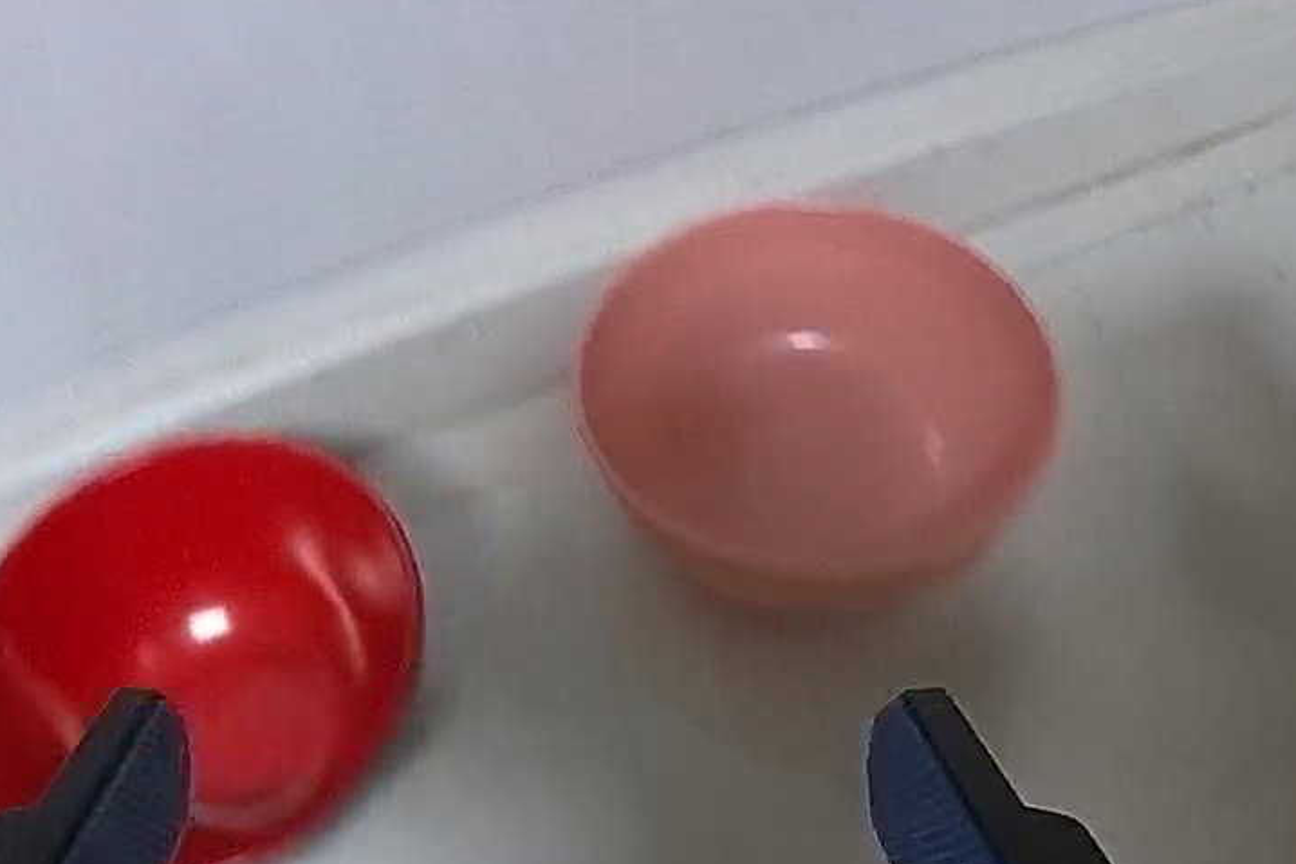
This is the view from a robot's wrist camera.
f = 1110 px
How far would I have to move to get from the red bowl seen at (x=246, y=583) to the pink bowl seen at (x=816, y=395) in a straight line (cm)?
Roughly 16.2 cm in a straight line.

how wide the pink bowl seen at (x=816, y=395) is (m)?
0.120 m wide.

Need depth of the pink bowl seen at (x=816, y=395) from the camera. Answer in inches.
The pink bowl seen at (x=816, y=395) sits about 11.9 in away.

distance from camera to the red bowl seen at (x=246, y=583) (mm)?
Maybe 275 mm.

